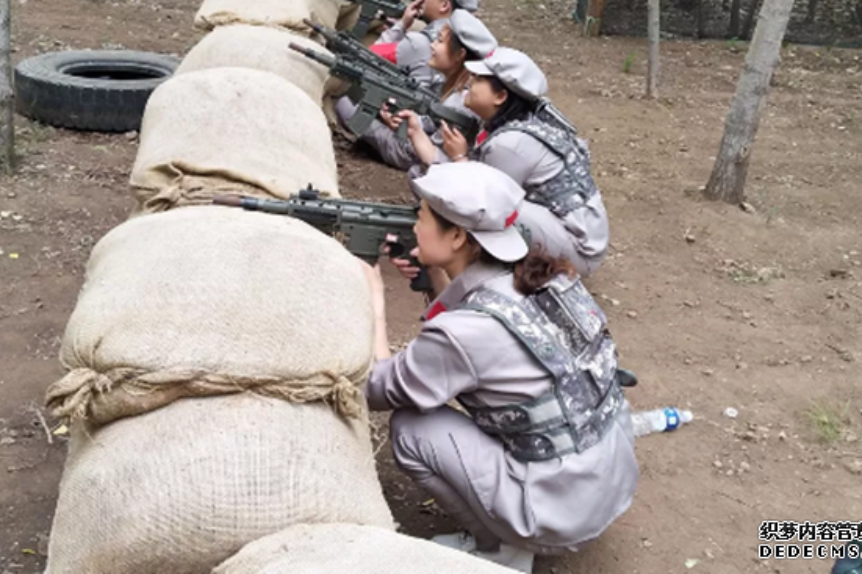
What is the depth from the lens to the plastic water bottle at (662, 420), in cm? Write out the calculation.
Edges: (632, 425), (693, 415)
Actual size across the view ≈ 22.1 cm
Size in the image = √((693 − 632)² + (425 − 415)²) = 62 px
Focal length ≈ 980 px
Distance from the camera = focal length × actual size / size in the image = 980 × 22.1 / 62 = 349.3 cm
